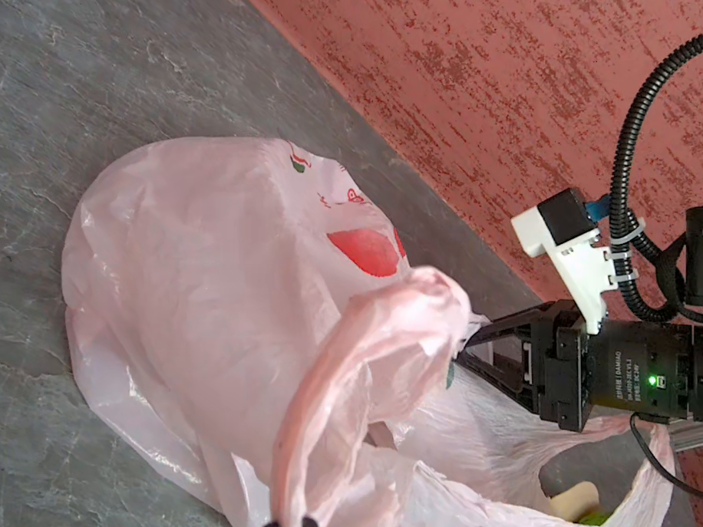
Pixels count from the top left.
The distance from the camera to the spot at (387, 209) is 62 cm.
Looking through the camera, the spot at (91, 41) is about 40 cm away.
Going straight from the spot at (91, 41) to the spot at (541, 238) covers 38 cm.
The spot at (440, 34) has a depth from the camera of 64 cm.
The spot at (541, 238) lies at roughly 38 cm from the camera.
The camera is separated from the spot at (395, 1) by 62 cm.
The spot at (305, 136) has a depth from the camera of 57 cm.
